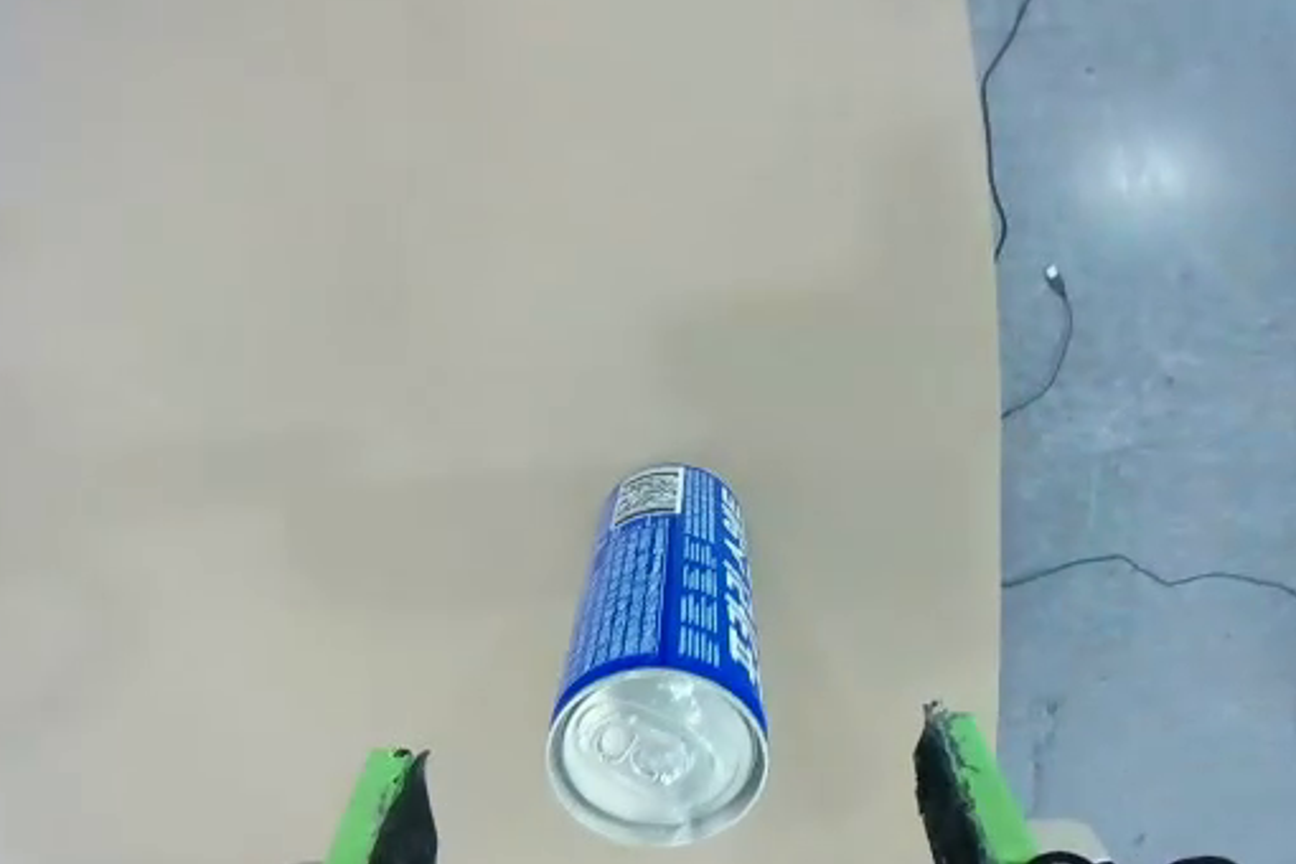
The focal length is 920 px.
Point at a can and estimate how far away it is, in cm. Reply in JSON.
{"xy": [659, 730], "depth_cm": 20.3}
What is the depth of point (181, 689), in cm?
36.1
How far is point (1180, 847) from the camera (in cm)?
156.1
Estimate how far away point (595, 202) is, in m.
0.28
